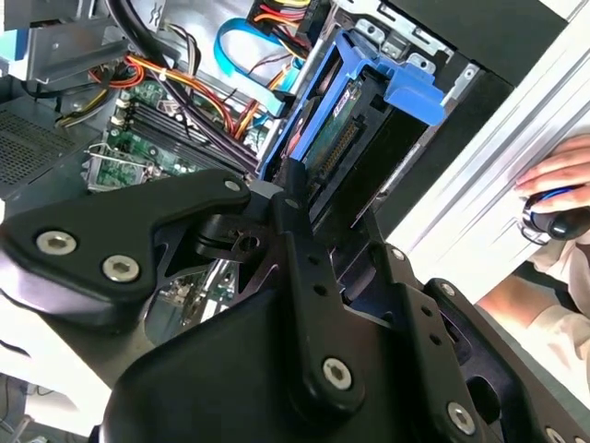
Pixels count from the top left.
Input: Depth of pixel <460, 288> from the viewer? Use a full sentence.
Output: Pixel <460, 288> has a depth from the camera of 499 millimetres.
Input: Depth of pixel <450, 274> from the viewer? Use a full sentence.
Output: Pixel <450, 274> has a depth from the camera of 487 millimetres.
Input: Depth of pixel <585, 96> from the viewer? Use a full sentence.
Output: Pixel <585, 96> has a depth from the camera of 358 millimetres.
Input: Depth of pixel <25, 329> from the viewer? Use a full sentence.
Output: Pixel <25, 329> has a depth from the camera of 65 millimetres.
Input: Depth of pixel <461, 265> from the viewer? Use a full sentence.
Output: Pixel <461, 265> has a depth from the camera of 478 millimetres.
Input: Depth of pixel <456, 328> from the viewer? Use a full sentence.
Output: Pixel <456, 328> has a depth from the camera of 106 millimetres.
